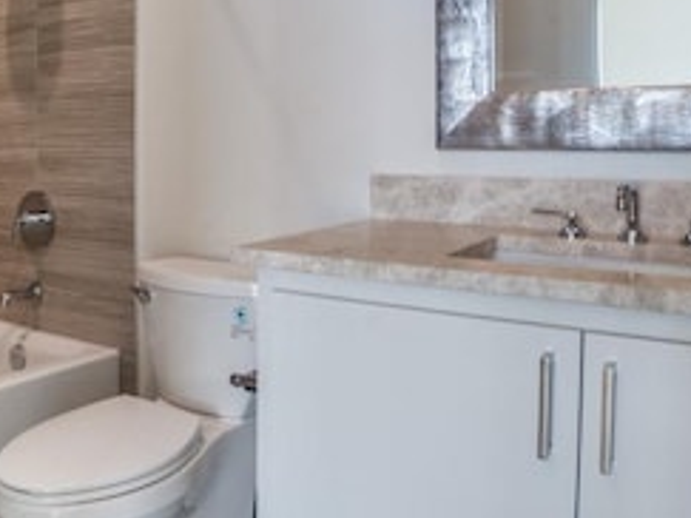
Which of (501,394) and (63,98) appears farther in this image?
(63,98)

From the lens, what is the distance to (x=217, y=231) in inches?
79.5

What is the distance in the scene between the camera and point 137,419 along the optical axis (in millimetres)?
1678

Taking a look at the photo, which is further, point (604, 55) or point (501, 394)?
point (604, 55)

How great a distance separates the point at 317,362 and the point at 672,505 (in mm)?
512

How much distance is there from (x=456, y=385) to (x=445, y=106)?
700 mm

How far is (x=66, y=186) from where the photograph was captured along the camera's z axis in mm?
2191

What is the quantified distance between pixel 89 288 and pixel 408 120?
1148 millimetres

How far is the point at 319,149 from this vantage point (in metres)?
1.82

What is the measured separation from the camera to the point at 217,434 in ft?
5.74

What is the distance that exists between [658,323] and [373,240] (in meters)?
0.51

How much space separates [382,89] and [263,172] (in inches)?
15.8

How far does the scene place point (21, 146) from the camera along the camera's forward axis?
2.28 m

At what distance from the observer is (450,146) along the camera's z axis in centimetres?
166

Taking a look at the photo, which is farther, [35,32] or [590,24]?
[35,32]

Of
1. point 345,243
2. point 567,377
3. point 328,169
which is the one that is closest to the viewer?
point 567,377

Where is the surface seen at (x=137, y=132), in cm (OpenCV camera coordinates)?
(-62, -38, 204)

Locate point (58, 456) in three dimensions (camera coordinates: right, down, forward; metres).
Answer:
(-0.60, 0.40, 1.48)

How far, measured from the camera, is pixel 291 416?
4.33ft

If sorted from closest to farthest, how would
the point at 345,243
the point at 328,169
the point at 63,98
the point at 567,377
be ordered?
1. the point at 567,377
2. the point at 345,243
3. the point at 328,169
4. the point at 63,98

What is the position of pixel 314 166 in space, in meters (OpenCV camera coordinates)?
(-0.09, -0.24, 1.84)

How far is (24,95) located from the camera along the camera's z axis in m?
2.24

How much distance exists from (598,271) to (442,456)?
14.2 inches
